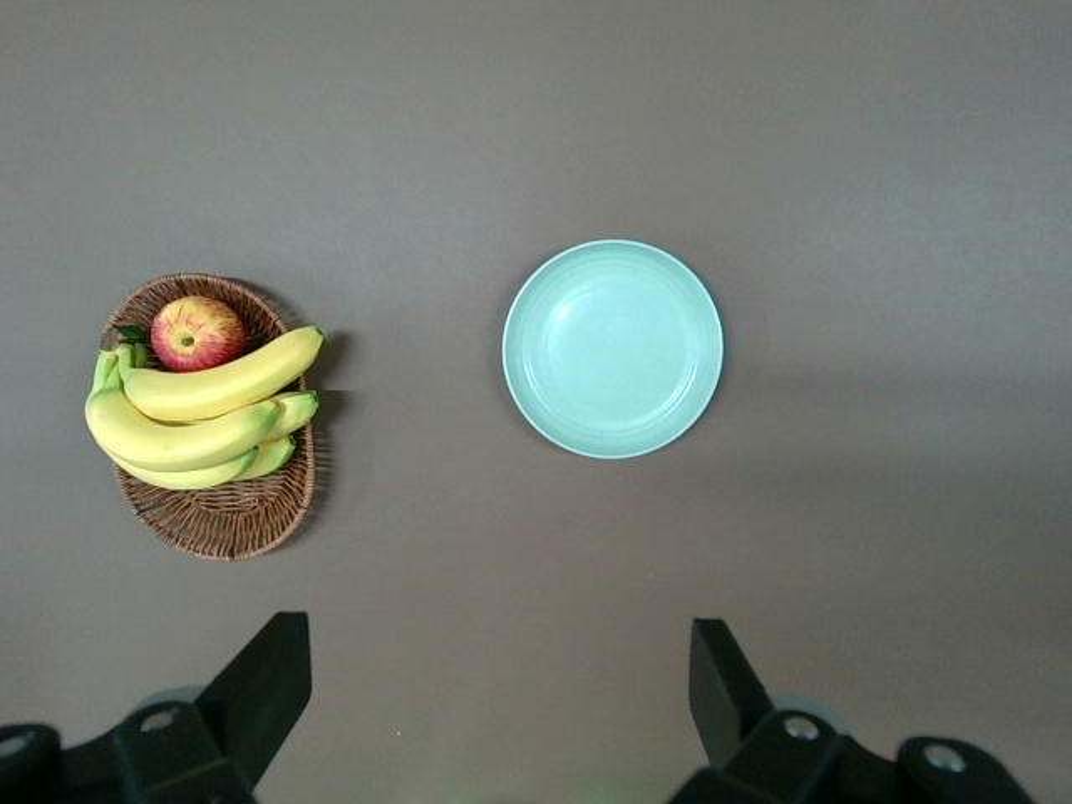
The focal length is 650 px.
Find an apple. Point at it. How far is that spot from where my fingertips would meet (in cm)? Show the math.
Where the fingertips would meet: pixel (500, 654), depth ≈ 16.4 cm
Apple: pixel (195, 334), depth ≈ 56.5 cm
Ahead = object depth - fingertip depth = 56.5 - 16.4 = 40.1 cm
Right of the fingertips ≈ -29.3 cm
Down from the fingertips ≈ -12.8 cm
Straight-line distance = sqrt(ahead^2 + right^2 + down^2) = sqrt(40.1^2 + (-29.3)^2 + (-12.8)^2) = 51.3 cm
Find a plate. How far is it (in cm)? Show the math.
Position in the image: (612, 335)
Edge pixels: (503, 349), (722, 349)
Size in the image = 722 - 503 = 219 px
True size ≈ 19.9 cm
Distance = focal length * true size / size in the image = 650 * 19.9 / 219 = 59.1 cm
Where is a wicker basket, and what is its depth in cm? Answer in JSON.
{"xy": [231, 520], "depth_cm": 65.9}
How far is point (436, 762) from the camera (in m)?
0.701
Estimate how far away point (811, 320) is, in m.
0.596
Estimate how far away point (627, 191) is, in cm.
58.9
